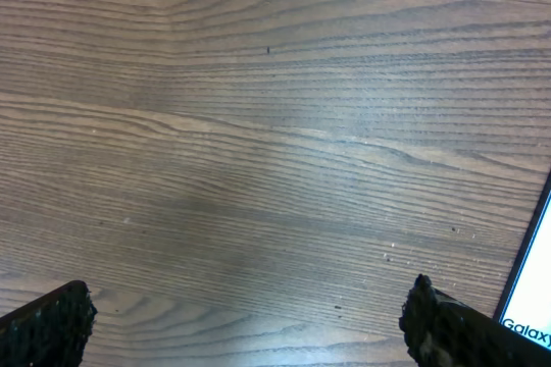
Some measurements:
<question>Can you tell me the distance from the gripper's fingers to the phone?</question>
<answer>29.0cm</answer>
